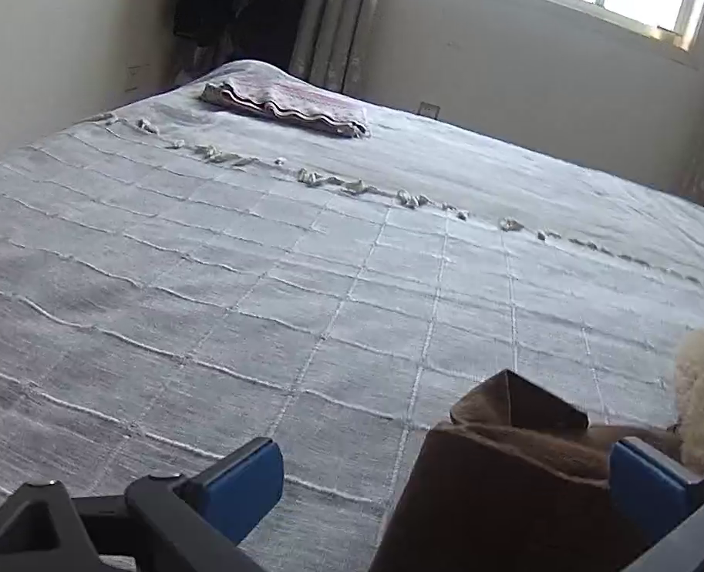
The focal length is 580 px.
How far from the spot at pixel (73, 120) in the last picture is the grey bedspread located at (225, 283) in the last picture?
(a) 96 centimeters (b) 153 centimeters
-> (b) 153 centimeters
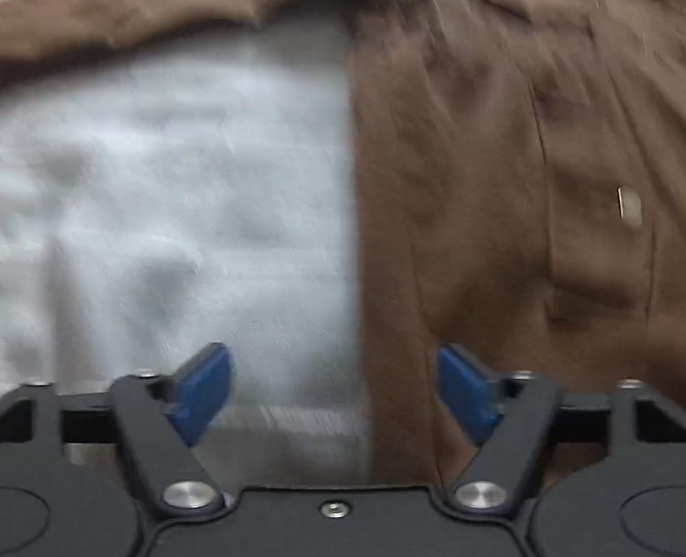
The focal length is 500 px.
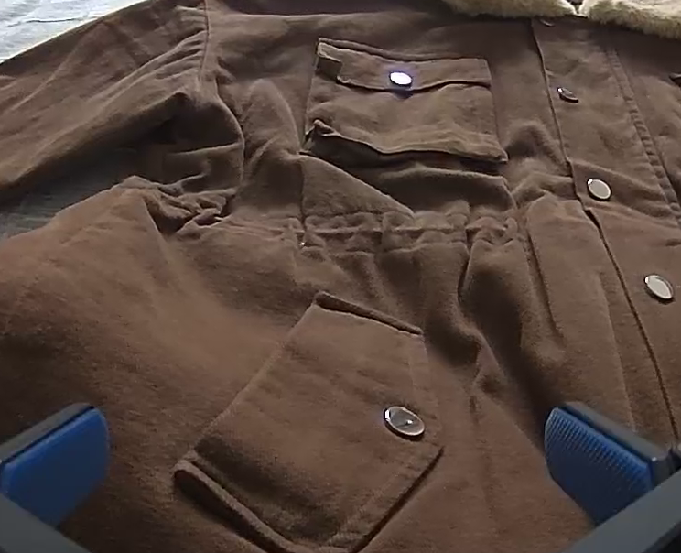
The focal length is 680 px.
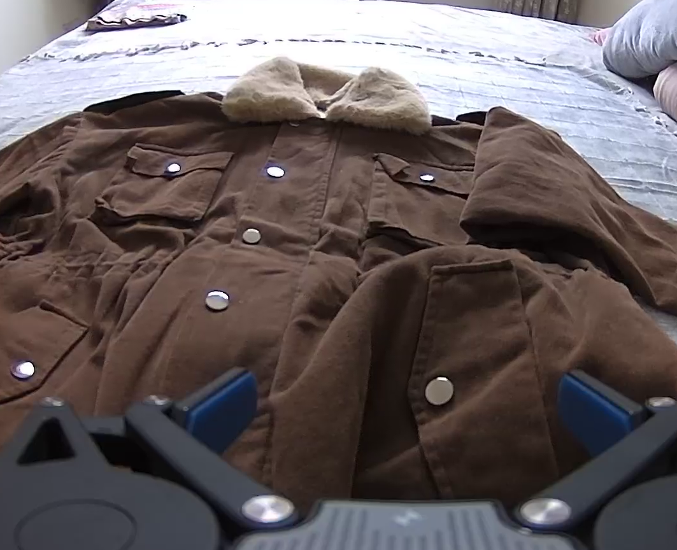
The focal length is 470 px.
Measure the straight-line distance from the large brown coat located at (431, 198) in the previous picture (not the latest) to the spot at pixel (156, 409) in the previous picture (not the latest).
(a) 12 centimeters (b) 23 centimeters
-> (b) 23 centimeters
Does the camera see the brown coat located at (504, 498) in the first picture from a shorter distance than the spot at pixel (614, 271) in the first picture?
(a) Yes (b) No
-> (a) Yes
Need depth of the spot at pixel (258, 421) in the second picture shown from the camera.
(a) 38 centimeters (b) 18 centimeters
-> (b) 18 centimeters
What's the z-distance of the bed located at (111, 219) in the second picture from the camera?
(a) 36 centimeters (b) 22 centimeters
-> (b) 22 centimeters
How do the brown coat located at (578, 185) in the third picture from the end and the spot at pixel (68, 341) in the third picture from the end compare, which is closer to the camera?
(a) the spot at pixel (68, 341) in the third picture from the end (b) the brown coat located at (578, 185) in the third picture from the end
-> (a) the spot at pixel (68, 341) in the third picture from the end
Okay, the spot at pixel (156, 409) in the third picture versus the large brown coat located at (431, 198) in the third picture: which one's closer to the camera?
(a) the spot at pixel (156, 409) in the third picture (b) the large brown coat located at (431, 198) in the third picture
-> (a) the spot at pixel (156, 409) in the third picture
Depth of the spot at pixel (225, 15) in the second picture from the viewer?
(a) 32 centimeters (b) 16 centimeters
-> (a) 32 centimeters
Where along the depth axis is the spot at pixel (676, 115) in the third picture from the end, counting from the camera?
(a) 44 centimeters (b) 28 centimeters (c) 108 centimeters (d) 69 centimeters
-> (b) 28 centimeters
